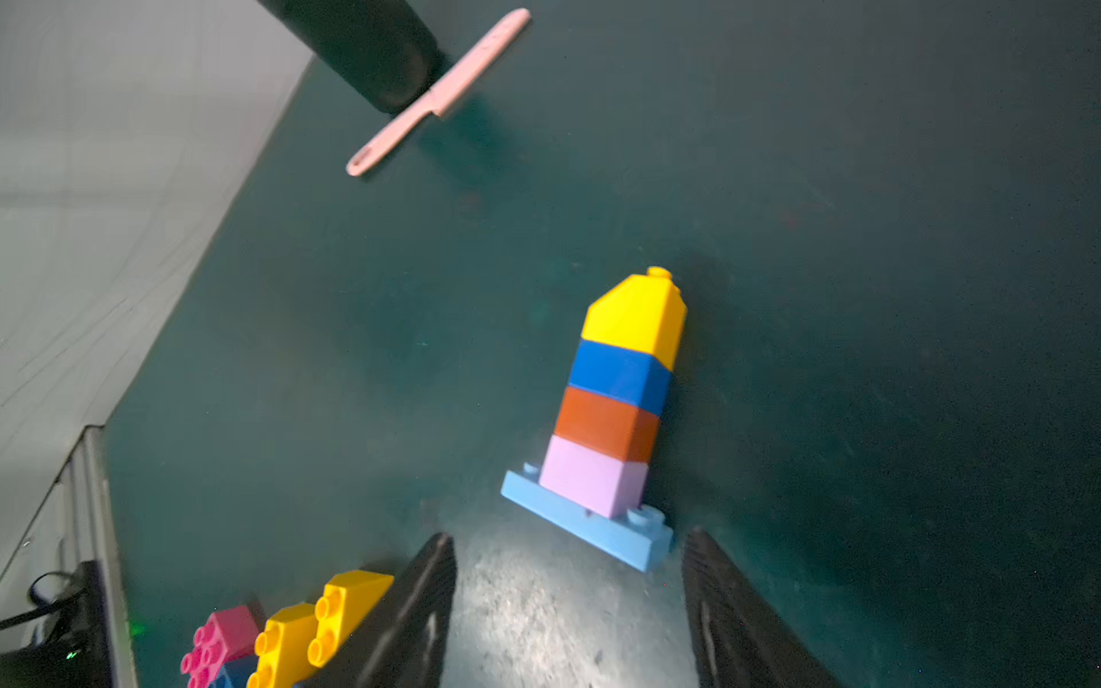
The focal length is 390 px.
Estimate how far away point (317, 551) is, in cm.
23.9
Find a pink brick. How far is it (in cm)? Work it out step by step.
Pixel: (598, 481)
Endpoints: (543, 464), (640, 495)
Span in pixels = √((640 - 543)² + (495 - 464)²) = 102 px
Actual span ≈ 3.9 cm
Distance = focal length × actual span / span in pixels = 390 × 3.9 / 102 = 14.9 cm
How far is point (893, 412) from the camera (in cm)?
13.2
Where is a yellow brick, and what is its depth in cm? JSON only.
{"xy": [636, 319], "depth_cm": 15.2}
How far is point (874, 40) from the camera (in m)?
0.169
